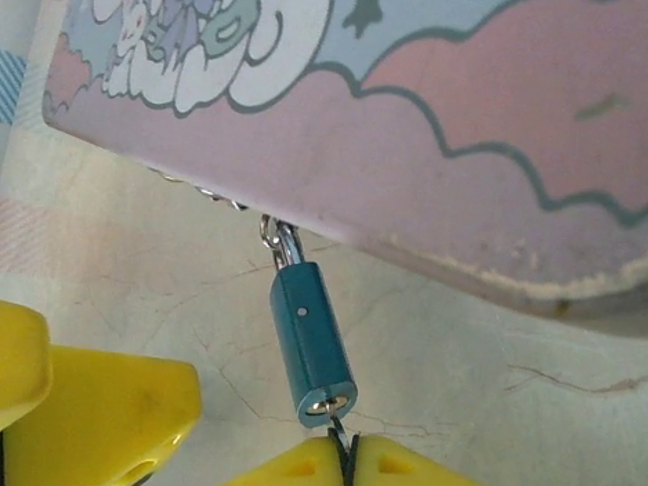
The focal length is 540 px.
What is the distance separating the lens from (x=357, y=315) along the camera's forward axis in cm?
15.1

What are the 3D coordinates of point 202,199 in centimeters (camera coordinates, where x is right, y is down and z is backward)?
(-5.2, -1.8, -23.5)

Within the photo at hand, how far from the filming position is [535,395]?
108 mm

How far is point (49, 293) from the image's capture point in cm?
37.5

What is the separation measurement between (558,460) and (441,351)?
0.04 m

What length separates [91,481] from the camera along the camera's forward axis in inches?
5.46

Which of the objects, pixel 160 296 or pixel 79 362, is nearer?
pixel 79 362

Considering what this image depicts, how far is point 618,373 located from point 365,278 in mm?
71

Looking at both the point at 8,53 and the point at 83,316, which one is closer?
the point at 83,316

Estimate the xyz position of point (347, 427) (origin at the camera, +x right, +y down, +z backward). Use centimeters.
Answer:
(0.6, 5.0, -14.4)

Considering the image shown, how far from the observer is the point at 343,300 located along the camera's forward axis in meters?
0.16

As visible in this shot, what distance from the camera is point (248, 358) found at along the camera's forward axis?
185mm

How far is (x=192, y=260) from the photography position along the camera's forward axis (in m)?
0.23

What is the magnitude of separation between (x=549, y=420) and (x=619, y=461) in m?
0.01

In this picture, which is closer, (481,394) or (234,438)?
(481,394)

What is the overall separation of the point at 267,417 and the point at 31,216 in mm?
374

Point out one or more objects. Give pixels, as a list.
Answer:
- key (339, 421)

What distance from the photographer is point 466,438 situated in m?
0.12
